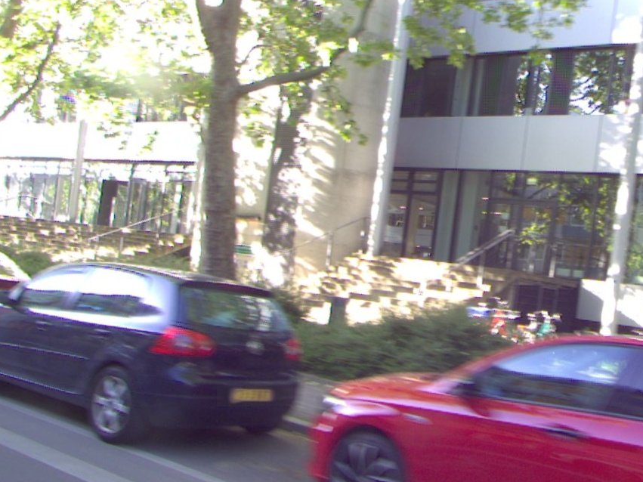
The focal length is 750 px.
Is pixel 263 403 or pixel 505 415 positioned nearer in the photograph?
pixel 505 415

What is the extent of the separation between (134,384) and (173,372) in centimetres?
34

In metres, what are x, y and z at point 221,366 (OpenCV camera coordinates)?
(-0.81, 1.02, 6.51)

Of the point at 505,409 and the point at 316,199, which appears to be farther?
the point at 316,199

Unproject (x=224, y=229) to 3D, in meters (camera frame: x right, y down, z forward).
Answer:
(-1.56, -0.16, 13.24)

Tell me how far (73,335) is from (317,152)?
15874mm

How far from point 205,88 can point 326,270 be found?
33.4 ft

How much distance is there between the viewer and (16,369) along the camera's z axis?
7.67m

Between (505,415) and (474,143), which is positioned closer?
(505,415)

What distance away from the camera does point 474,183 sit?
83.4 ft

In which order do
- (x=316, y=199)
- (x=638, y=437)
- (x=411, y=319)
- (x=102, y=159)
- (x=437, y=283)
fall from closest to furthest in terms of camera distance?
1. (x=638, y=437)
2. (x=411, y=319)
3. (x=437, y=283)
4. (x=316, y=199)
5. (x=102, y=159)

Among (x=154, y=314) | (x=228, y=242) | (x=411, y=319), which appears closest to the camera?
(x=154, y=314)

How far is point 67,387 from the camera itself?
7.14 metres

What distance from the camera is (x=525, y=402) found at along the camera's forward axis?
4.20 meters

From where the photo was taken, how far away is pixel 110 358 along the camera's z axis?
6.61 meters

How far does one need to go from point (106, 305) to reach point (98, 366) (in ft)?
2.87

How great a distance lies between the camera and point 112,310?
24.7ft

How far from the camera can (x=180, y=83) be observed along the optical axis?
15.0 metres

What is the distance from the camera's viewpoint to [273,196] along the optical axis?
23.5 meters

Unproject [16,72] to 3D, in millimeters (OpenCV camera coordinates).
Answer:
(-7667, -4111, 21744)

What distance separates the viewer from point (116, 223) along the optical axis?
35.6m

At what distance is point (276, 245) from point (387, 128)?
4756mm

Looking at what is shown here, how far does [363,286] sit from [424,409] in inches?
588
